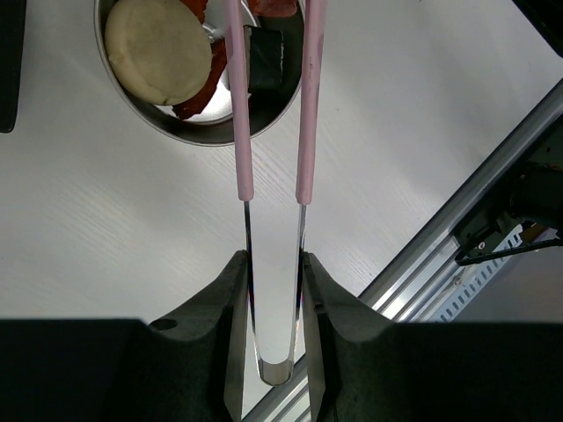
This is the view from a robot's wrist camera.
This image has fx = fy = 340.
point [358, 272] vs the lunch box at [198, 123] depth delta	4 in.
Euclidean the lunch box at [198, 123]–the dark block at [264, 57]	3 in.
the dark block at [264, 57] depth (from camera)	8 in.
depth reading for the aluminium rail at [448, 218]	15 in.
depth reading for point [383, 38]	11 in.
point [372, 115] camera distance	12 in.
